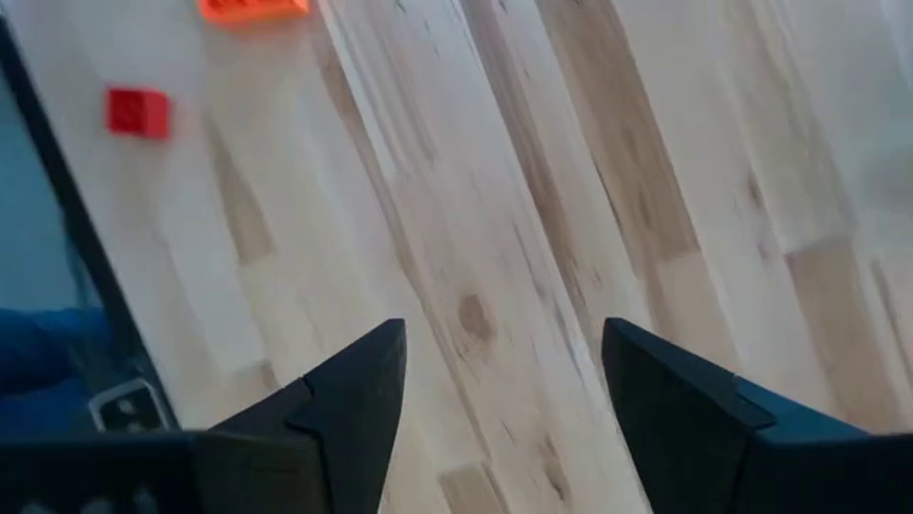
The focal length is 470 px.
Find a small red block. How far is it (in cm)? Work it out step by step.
Pixel: (137, 112)
Edges: (136, 135), (139, 89)
Apparent size = √((139 - 136)² + (135 - 89)²) = 46 px
True size ≈ 3.0 cm
Distance = focal length × true size / apparent size = 470 × 3.0 / 46 = 30.7 cm
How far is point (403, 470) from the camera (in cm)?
33.6
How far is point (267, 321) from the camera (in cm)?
33.8
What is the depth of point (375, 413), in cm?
8.1
